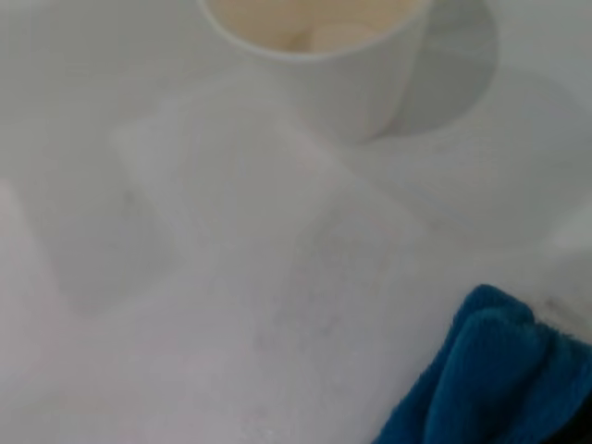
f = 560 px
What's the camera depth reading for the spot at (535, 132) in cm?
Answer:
22.9 cm
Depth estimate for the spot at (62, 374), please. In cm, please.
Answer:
23.7 cm
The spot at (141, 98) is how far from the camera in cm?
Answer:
26.8 cm
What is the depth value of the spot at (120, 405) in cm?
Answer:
22.9 cm
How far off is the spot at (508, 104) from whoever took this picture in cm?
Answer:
23.3 cm
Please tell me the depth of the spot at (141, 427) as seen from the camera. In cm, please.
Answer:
22.4 cm
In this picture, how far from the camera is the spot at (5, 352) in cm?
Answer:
24.3 cm
